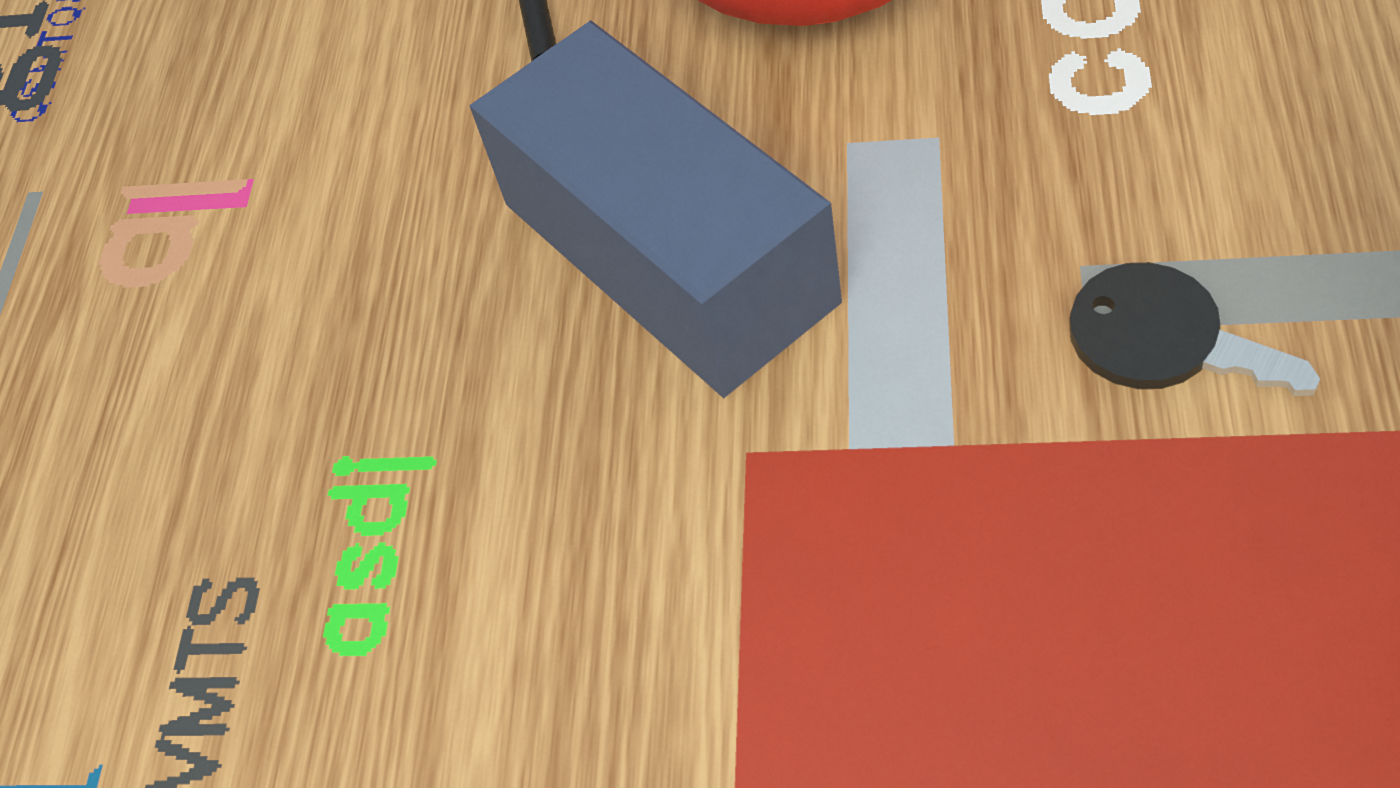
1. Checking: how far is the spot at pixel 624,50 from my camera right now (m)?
0.306
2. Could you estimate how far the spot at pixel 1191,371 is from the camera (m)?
0.284
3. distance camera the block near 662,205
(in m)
0.283
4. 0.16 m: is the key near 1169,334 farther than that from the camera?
Yes
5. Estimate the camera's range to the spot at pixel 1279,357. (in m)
0.282
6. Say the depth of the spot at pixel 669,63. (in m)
0.347
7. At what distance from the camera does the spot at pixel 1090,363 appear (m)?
0.288
